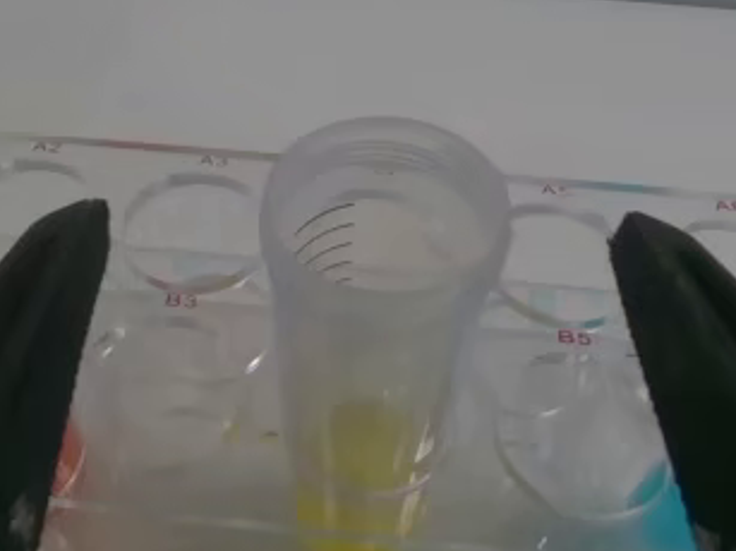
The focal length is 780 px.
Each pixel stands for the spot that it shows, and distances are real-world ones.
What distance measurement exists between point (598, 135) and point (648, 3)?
0.09m

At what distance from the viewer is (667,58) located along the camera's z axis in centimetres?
31.7

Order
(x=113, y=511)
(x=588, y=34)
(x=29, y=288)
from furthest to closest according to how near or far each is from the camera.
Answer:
(x=588, y=34) → (x=113, y=511) → (x=29, y=288)

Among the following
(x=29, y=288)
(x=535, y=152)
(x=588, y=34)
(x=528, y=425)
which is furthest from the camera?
(x=588, y=34)

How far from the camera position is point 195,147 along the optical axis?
25.7cm

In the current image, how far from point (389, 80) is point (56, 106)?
12.4 cm

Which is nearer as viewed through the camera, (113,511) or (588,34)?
(113,511)

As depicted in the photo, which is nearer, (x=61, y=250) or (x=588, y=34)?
(x=61, y=250)

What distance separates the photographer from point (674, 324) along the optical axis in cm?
10.6

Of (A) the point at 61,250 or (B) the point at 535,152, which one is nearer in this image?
(A) the point at 61,250

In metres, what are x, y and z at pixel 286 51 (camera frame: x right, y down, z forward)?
(-0.032, -0.088, 0.302)

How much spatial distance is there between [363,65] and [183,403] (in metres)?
0.17

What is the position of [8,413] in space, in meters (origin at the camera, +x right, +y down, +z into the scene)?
(-0.038, 0.014, 0.078)

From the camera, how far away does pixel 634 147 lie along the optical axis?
11.24 inches

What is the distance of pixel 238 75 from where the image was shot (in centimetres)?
29.2

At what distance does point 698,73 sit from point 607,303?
5.02 inches

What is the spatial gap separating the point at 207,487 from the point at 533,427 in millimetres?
84

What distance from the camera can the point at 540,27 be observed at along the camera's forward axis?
323mm

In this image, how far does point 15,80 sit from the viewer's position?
0.28 m

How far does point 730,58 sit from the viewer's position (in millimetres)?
320

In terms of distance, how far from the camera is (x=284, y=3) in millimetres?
320

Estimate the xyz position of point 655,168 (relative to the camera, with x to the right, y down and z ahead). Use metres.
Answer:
(0.099, -0.037, 0.280)
